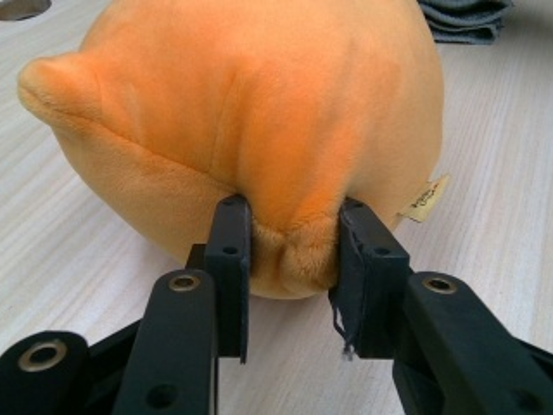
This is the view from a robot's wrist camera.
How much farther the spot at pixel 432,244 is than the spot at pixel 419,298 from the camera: 4.3 inches.
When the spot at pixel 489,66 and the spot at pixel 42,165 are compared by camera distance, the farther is the spot at pixel 489,66.
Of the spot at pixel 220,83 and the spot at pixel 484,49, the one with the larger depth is the spot at pixel 484,49.
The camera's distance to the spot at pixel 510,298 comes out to 6.3 inches.
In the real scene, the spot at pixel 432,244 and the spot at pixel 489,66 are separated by 6.7 inches, point to point.
